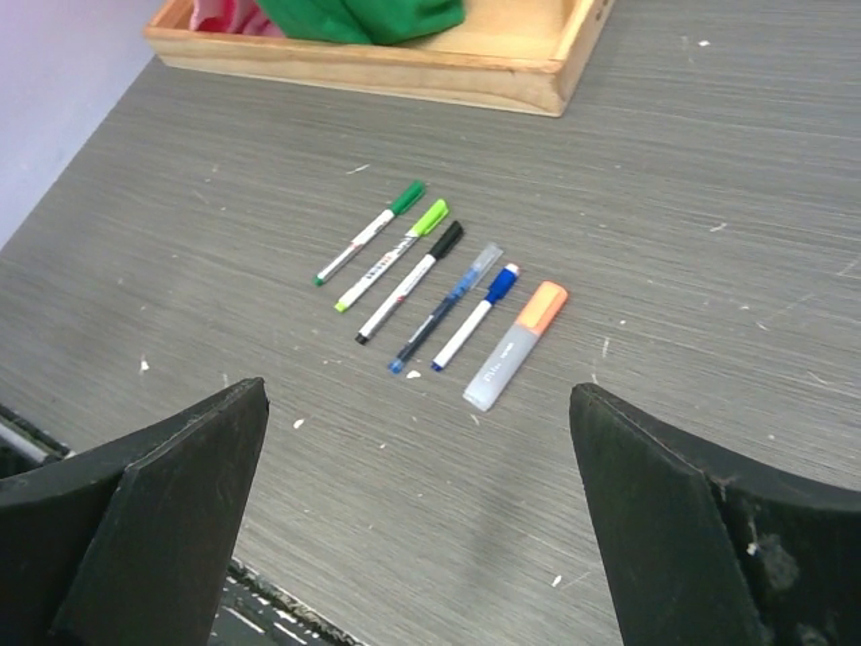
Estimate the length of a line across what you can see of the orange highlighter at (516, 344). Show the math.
Actual size ≈ 11.6 cm
Edges: (473, 405), (558, 285)
Apparent size = √((558 - 473)² + (405 - 285)²) = 147 px
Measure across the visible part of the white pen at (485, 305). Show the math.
Actual size ≈ 11.0 cm
Edges: (436, 371), (515, 266)
Apparent size = √((515 - 436)² + (371 - 266)²) = 131 px
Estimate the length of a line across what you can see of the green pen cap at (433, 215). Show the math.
Actual size ≈ 4.0 cm
Edges: (417, 234), (446, 202)
Apparent size = √((446 - 417)² + (234 - 202)²) = 43 px
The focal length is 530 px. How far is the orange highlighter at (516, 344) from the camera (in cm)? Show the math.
Depth = focal length × actual size / apparent size = 530 × 11.6 / 147 = 41.8 cm
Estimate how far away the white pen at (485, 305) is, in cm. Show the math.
Depth = focal length × actual size / apparent size = 530 × 11.0 / 131 = 44.5 cm
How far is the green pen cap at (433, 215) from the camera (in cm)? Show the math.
Depth = focal length × actual size / apparent size = 530 × 4.0 / 43 = 49.3 cm
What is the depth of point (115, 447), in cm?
9.4
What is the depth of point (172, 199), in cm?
61.0
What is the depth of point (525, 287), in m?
0.44
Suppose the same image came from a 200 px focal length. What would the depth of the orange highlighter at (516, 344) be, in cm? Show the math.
Depth = focal length × actual size / apparent size = 200 × 11.6 / 147 = 15.8 cm
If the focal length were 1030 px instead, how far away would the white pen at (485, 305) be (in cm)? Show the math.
Depth = focal length × actual size / apparent size = 1030 × 11.0 / 131 = 86.5 cm
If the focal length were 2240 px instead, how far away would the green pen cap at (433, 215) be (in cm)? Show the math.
Depth = focal length × actual size / apparent size = 2240 × 4.0 / 43 = 208.4 cm
